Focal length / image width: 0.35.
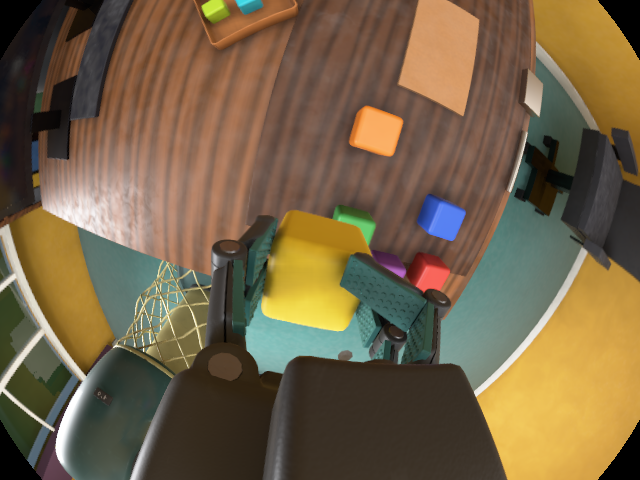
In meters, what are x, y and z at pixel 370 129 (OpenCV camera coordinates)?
(0.072, -0.158, 0.283)

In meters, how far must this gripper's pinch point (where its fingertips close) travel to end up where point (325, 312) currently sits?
0.026

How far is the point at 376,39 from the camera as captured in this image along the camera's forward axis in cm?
26.1

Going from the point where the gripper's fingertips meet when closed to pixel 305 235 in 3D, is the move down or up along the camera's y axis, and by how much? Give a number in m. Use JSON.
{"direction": "up", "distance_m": 0.025}

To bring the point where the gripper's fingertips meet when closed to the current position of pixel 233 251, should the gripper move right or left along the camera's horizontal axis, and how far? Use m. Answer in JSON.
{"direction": "left", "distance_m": 0.034}

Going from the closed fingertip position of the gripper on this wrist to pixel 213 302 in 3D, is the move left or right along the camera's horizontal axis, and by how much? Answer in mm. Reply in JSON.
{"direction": "left", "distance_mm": 35}

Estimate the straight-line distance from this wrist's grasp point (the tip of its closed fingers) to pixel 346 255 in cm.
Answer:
2.2

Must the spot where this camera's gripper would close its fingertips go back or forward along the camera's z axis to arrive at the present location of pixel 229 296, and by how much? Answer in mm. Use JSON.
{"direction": "back", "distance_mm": 70}

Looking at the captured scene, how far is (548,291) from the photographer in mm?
1501

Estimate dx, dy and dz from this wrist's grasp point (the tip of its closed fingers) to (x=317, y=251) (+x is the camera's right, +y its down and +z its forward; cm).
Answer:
(-0.1, -1.6, -1.0)

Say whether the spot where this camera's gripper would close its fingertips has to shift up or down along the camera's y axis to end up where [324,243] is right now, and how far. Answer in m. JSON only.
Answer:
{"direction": "up", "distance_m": 0.020}

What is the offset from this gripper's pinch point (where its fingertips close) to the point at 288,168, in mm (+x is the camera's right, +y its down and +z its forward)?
(-53, -145, 228)

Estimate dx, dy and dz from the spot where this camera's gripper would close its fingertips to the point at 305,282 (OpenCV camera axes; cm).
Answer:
(-0.8, 0.3, -0.4)

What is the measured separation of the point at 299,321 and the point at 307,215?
7.8 centimetres

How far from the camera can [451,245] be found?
0.423 metres

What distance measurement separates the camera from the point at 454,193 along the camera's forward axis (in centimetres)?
37.5

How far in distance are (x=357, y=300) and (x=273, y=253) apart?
6.1cm

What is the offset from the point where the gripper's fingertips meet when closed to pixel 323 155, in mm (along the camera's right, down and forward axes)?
(7, -164, 219)

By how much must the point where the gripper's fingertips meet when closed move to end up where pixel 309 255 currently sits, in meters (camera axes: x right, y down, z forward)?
(-0.005, -0.014, -0.011)

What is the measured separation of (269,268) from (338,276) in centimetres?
4.1
